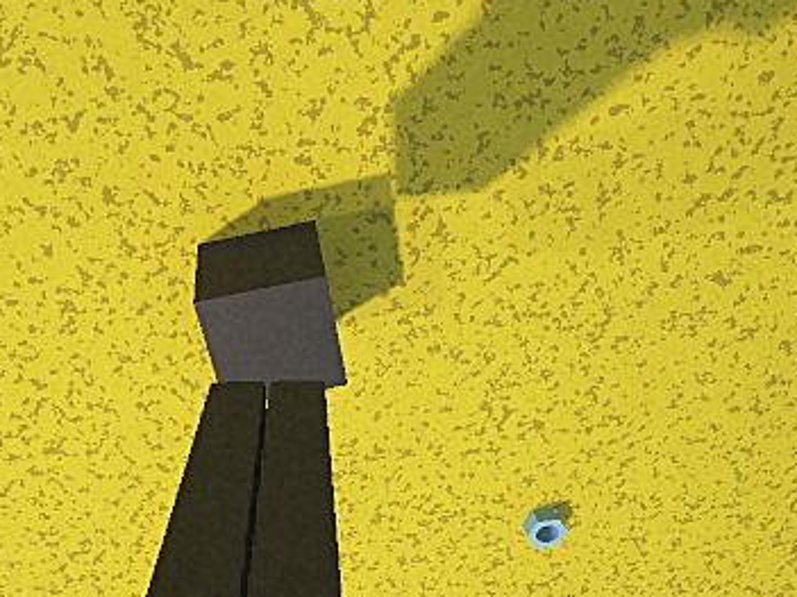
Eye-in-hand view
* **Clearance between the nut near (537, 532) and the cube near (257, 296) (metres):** 0.081
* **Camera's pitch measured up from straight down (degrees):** 31
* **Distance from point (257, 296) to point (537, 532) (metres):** 0.113
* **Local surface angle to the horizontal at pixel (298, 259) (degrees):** 90
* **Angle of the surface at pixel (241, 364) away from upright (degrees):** 90
